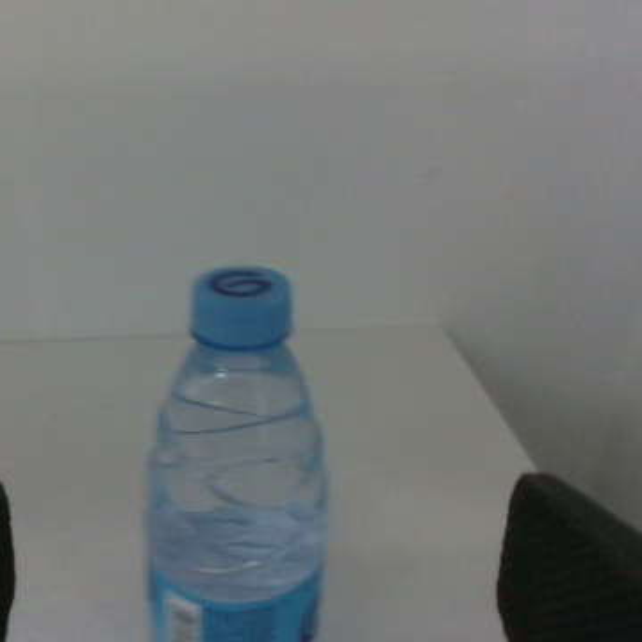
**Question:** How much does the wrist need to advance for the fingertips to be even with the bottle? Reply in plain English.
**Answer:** Approximately 5.2 in.

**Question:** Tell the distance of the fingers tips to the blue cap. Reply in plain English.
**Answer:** About 5.5 in.

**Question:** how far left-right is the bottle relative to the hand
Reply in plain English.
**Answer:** I'd say 0.4 in left.

